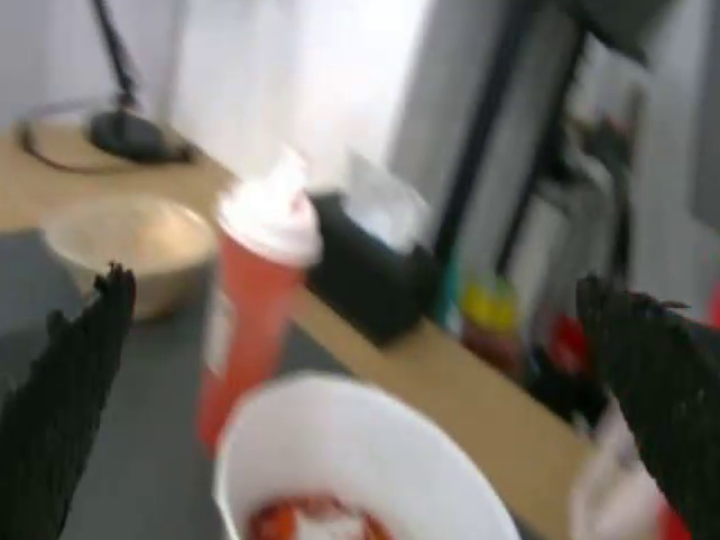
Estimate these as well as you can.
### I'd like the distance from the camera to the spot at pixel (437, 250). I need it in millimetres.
1048 mm

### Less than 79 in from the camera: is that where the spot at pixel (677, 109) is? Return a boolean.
False

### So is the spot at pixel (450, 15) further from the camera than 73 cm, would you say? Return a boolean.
True

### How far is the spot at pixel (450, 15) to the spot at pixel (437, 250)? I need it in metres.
0.315 m

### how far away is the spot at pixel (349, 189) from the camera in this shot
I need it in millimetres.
827 mm

